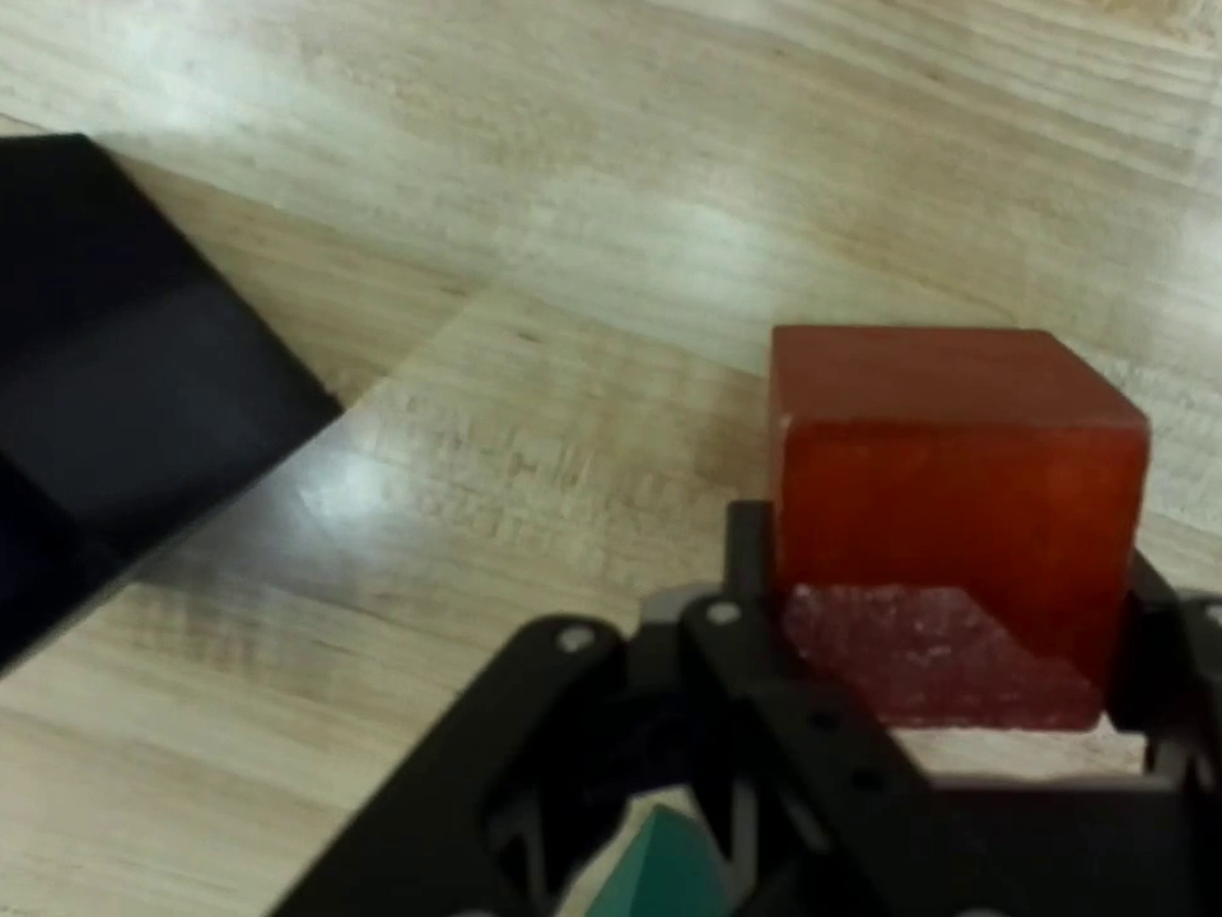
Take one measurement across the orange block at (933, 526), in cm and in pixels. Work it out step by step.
Physical span ≈ 4.8 cm
Edges: (777, 523), (1134, 531)
Apparent span = sqrt((1134 - 777)^2 + (531 - 523)^2) = 357 px
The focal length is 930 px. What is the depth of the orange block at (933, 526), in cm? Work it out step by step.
Distance = focal length * physical span / apparent span = 930 * 4.8 / 357 = 12.5 cm
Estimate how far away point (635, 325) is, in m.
0.174
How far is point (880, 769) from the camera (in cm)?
8.7
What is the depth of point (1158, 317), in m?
0.170
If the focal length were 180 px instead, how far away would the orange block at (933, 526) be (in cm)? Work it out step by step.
Distance = focal length * physical span / apparent span = 180 * 4.8 / 357 = 2.4 cm
